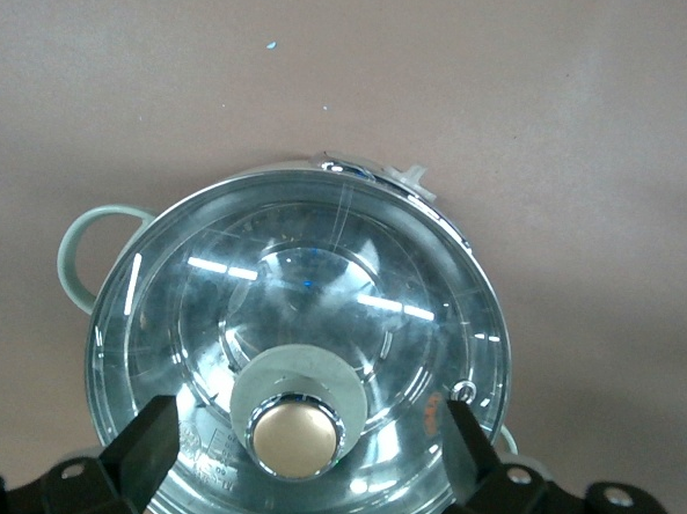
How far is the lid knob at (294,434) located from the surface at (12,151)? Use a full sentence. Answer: The segment joining the lid knob at (294,434) and the surface at (12,151) has a length of 33.5 centimetres.
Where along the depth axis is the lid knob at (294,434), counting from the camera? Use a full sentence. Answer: The distance between the lens and the lid knob at (294,434) is 19.8 centimetres.
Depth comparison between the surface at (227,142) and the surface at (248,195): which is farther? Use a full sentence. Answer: Of the two, the surface at (227,142) and the surface at (248,195), the farther is the surface at (227,142).
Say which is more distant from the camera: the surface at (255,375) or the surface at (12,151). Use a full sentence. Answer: Of the surface at (255,375) and the surface at (12,151), the camera is farther from the surface at (12,151).
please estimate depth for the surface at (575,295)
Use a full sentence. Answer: The camera sees the surface at (575,295) at a depth of 38.8 centimetres.
